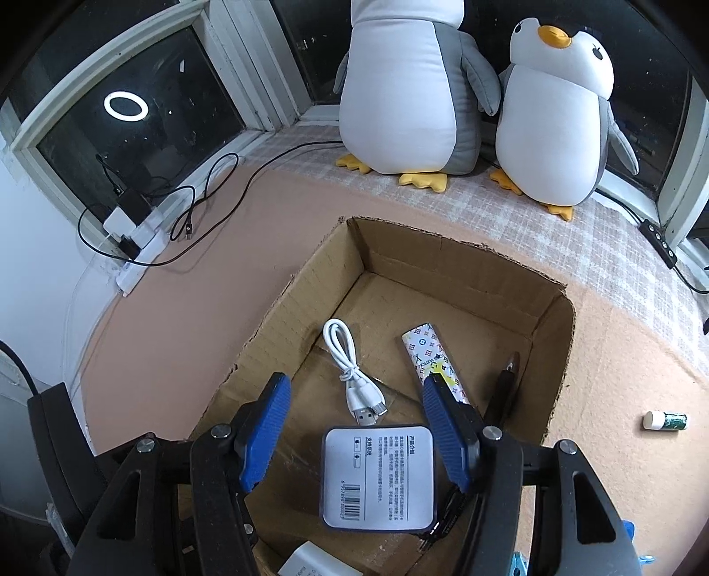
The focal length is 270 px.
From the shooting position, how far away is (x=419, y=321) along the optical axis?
0.666 feet

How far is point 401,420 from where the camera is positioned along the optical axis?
0.568 ft

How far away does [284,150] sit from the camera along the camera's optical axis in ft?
1.380

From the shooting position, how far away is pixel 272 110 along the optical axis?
442 mm

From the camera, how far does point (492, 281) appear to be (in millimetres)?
164

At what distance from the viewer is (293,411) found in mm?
195

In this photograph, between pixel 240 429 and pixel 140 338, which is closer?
pixel 240 429

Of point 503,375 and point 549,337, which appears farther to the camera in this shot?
point 503,375

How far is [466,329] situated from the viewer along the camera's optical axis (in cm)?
19.1

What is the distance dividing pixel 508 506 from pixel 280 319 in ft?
0.536

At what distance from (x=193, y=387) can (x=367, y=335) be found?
7.23 inches

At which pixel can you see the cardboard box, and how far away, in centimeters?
[549,354], 13.0 centimeters

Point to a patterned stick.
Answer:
[427,358]

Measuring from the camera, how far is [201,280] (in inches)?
11.87

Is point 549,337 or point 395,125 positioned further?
point 395,125

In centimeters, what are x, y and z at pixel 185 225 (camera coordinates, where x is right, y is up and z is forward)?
(-28.8, 13.8, 38.2)

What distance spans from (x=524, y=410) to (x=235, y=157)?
594 mm

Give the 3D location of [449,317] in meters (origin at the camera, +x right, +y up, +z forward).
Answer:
(0.071, -0.008, 0.200)

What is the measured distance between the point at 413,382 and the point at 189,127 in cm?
58.4
